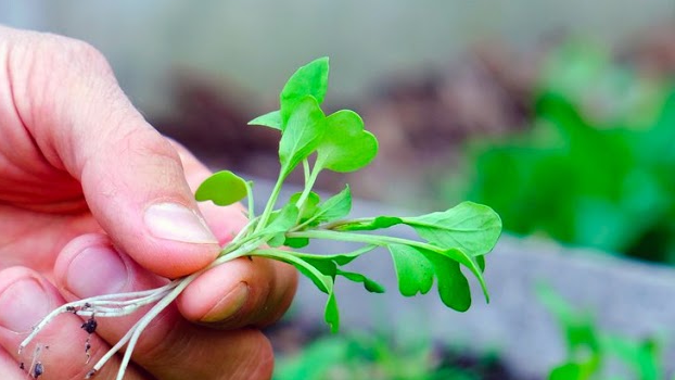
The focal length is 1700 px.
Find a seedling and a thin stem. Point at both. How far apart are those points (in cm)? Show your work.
Seedling: pixel (313, 222), depth ≈ 38.7 cm
Thin stem: pixel (139, 332), depth ≈ 40.2 cm
Offset across the image ≈ 4.7 cm
Depth offset = 40.2 - 38.7 = 1.5 cm
Distance = √(offset across the image² + depth offset²) = √(4.7² + 1.5²) = 4.9 cm
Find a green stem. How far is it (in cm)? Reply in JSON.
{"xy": [364, 238], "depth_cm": 38.0}
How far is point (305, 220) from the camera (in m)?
0.390
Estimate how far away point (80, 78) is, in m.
0.413
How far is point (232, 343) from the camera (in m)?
0.433
